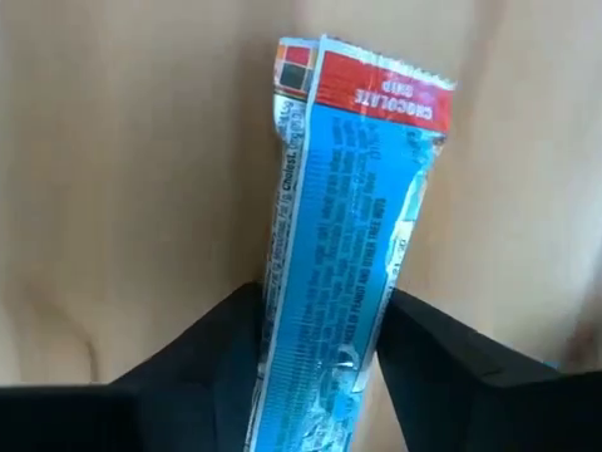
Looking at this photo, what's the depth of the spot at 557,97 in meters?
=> 0.101
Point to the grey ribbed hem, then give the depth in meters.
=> grey ribbed hem not visible
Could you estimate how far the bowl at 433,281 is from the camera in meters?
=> bowl not visible
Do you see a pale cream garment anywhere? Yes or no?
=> no
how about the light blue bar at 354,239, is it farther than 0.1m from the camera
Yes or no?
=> no
